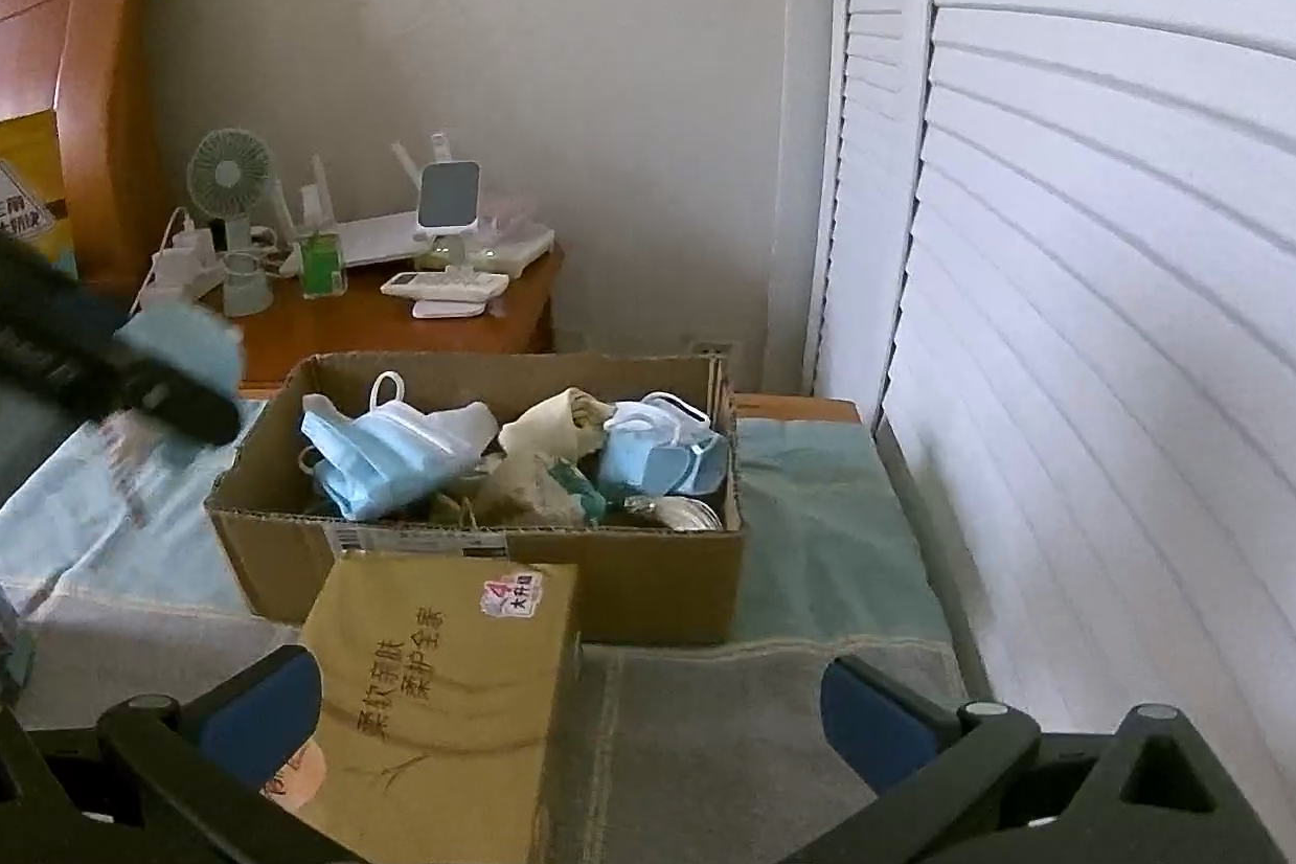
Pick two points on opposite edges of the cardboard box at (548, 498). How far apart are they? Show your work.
Real span ≈ 22.7 cm
Opposite edges: (208, 494), (736, 501)
Span in pixels = √((736 − 208)² + (501 − 494)²) = 528 px
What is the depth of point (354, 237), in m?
0.900
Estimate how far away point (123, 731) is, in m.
0.075
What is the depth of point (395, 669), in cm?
24.1
